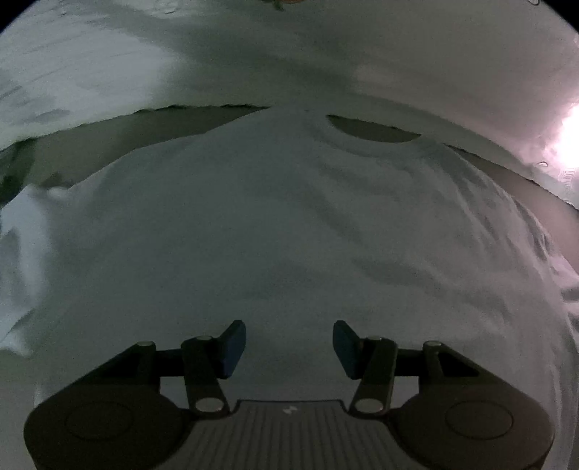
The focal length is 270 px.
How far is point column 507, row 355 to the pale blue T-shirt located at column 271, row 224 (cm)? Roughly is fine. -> Around 22 cm.
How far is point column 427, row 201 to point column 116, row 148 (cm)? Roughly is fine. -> Around 31 cm.
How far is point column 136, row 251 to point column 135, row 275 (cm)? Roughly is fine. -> Around 2 cm.
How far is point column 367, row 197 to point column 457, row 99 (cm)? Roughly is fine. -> Around 20 cm.
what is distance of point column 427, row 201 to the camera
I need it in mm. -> Around 213 mm.
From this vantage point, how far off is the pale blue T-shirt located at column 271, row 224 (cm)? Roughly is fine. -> Around 19 cm.
